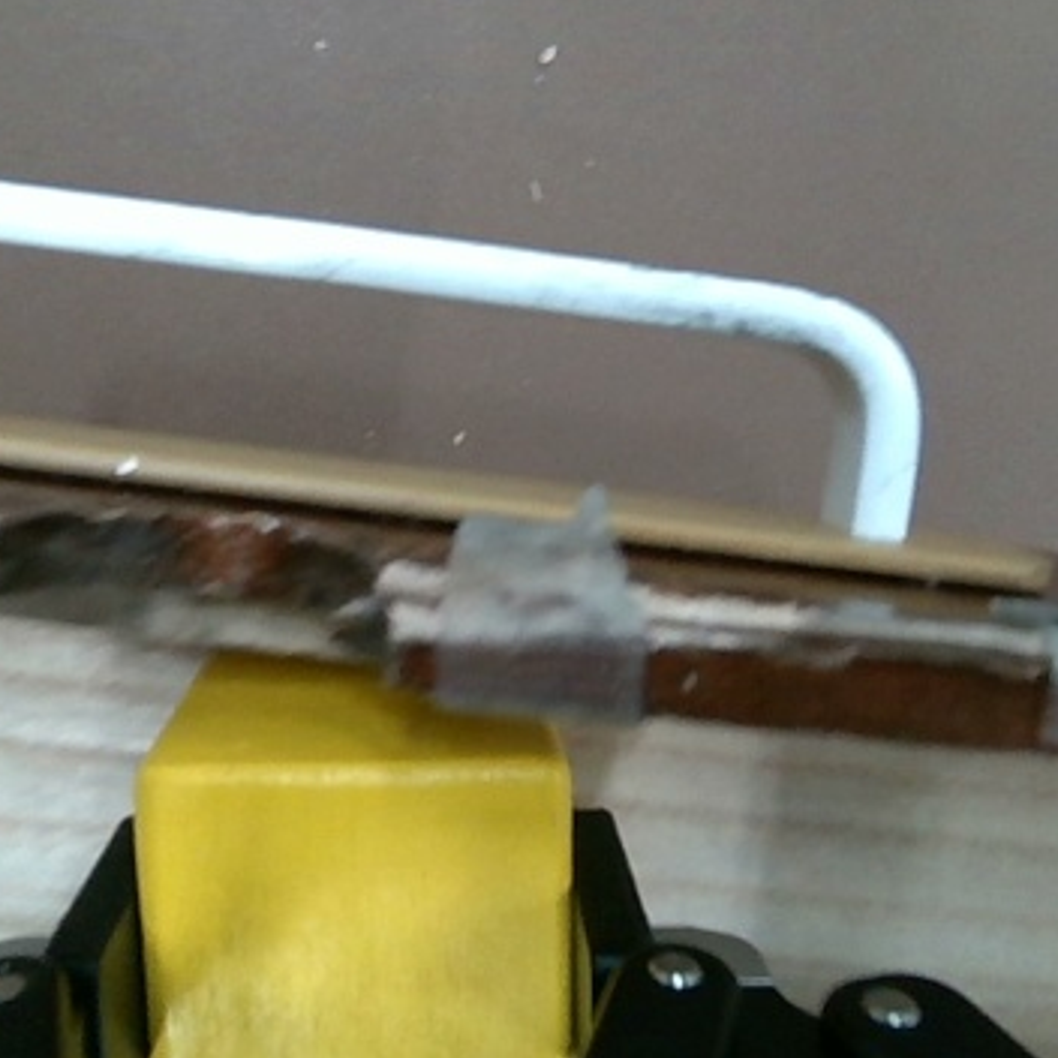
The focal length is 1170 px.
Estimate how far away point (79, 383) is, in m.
0.29
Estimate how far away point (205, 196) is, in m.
0.29
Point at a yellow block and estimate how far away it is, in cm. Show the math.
Location: (353, 846)
Edges: (142, 907), (566, 907)
Span in the image = 566 - 142 = 424 px
Real span: about 4.8 cm
Depth = focal length * real span / span in the image = 1170 * 4.8 / 424 = 13.2 cm
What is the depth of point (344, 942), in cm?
13.2
